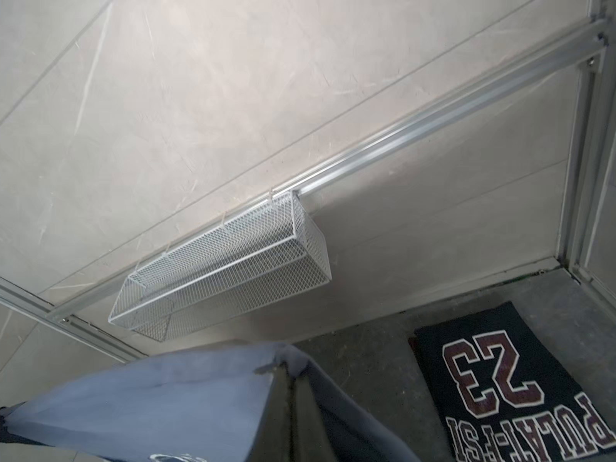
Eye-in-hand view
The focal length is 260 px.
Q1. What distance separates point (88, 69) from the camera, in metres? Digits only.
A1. 0.332

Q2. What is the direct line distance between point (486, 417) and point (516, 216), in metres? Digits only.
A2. 0.338

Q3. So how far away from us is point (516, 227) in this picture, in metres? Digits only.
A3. 0.532

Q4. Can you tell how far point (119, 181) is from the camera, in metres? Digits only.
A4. 0.436

